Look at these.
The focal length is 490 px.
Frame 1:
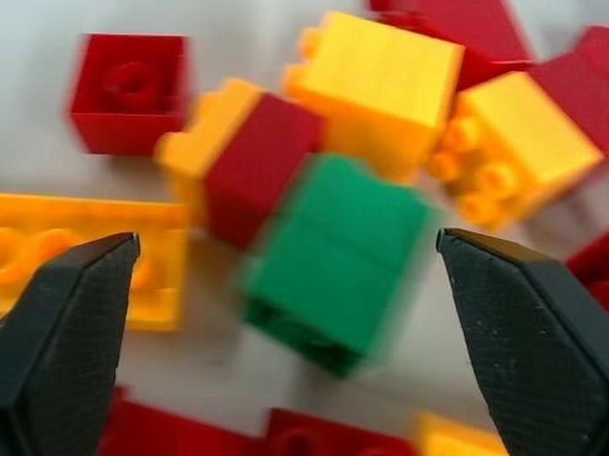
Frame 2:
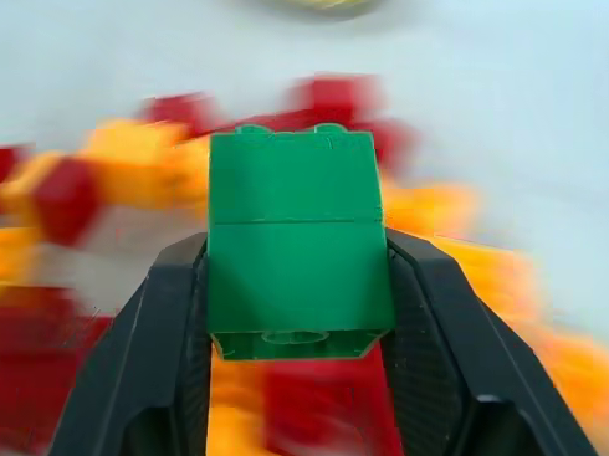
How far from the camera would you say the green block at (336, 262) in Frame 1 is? 10.3 cm
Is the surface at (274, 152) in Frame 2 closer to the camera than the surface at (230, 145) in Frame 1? yep
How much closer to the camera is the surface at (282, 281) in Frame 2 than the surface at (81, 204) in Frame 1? 3.0 cm
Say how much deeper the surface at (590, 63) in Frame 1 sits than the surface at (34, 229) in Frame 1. 2.6 cm
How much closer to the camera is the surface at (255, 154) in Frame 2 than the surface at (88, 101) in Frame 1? 3.1 cm
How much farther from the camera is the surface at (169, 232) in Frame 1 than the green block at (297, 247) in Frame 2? 3.3 cm
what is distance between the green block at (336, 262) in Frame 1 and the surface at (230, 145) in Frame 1 3.8 cm
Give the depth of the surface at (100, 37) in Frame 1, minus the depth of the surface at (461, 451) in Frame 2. 6.6 cm
